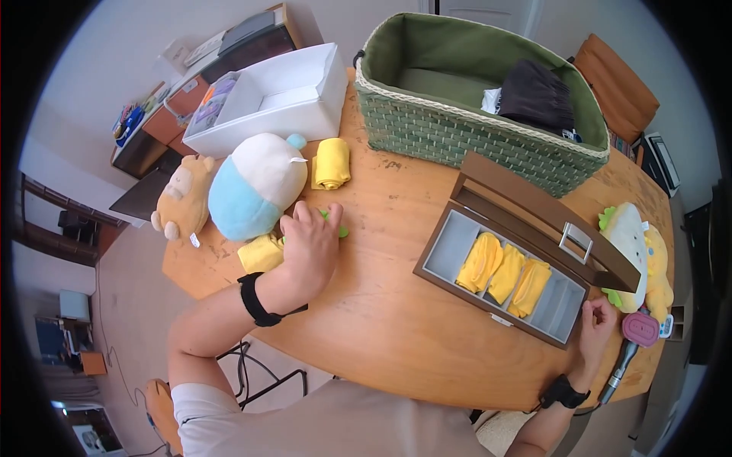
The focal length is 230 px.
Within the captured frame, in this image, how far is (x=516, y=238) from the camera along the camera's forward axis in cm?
31.0

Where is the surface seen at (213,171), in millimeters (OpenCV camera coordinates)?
(-359, -155, 428)

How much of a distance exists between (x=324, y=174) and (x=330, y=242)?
14.3cm

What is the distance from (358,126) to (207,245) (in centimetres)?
43.6

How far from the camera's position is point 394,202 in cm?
39.6

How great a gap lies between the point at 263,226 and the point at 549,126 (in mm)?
495

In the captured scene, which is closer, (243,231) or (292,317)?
(243,231)

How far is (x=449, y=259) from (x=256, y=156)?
0.361 metres

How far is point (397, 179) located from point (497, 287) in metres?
0.248

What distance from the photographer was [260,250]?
36.6cm

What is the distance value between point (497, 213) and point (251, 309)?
0.361 meters

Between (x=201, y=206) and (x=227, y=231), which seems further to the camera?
(x=201, y=206)

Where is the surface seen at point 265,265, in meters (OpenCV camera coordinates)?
(-0.181, 0.045, 0.370)

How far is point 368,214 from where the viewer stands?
39.9cm

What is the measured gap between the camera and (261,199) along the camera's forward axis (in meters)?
0.337

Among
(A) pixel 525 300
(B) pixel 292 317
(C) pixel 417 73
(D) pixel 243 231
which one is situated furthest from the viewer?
(C) pixel 417 73

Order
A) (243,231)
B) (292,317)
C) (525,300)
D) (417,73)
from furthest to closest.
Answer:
1. (417,73)
2. (292,317)
3. (243,231)
4. (525,300)

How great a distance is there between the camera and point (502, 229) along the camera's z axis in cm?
31.7

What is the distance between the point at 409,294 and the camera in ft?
1.204

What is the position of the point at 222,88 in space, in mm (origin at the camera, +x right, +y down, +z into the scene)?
(-360, -365, 391)

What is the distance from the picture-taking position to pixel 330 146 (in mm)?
398

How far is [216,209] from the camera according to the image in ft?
1.197

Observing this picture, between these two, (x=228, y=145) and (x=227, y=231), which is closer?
(x=227, y=231)
